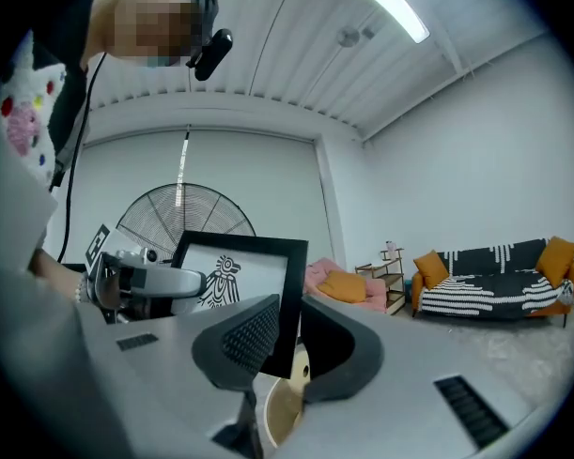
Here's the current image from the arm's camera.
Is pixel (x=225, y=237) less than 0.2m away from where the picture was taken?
Yes.
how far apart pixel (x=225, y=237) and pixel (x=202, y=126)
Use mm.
2053mm
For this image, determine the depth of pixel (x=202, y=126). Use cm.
Roughly 138.8cm from the viewpoint.
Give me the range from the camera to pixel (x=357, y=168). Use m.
Its depth is about 1.991m.
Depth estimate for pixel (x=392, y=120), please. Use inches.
It's about 61.1in away.
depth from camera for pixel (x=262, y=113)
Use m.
1.444m or so.
